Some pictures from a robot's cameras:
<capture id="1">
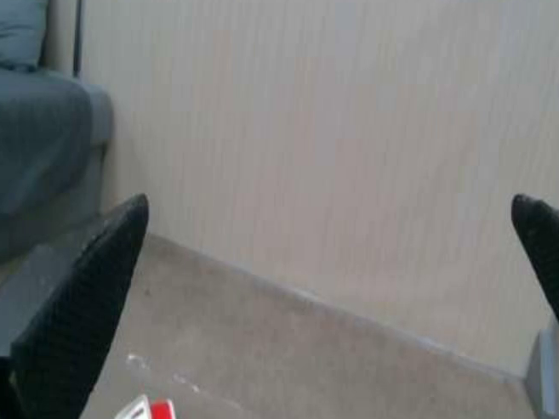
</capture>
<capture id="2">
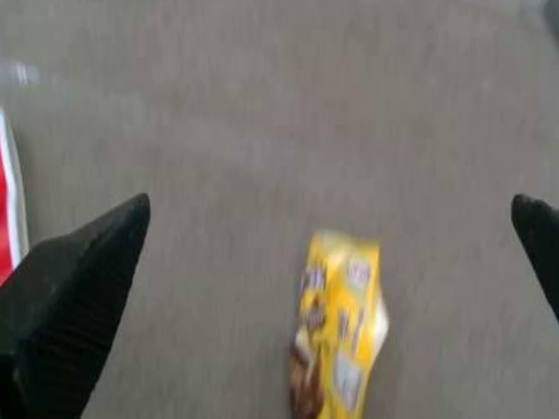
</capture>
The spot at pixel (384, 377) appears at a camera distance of 0.353 metres.
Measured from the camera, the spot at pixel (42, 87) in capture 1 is 0.991 metres away.
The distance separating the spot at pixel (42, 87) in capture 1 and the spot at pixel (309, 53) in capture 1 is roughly 0.640 metres.
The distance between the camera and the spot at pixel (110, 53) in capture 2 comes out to 0.572 metres.
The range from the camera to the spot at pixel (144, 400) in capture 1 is 0.628 metres.
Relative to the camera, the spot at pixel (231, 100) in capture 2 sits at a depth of 0.544 metres.
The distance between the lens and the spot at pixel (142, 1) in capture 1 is 1.115 metres.
